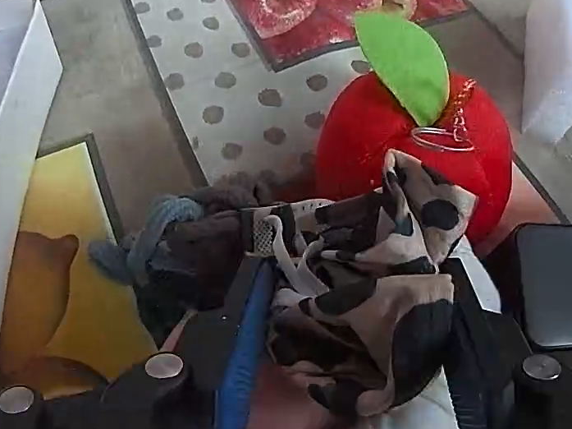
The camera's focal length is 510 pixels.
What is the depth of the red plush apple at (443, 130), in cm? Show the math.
Actual span ≈ 5.9 cm
Edge pixels: (336, 99), (511, 151)
Apparent span = √((511 − 336)² + (151 − 99)²) = 183 px
Depth = focal length × actual span / apparent span = 510 × 5.9 / 183 = 16.4 cm
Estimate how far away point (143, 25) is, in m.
0.226
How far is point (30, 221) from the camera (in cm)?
16.2
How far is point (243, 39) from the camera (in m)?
0.228
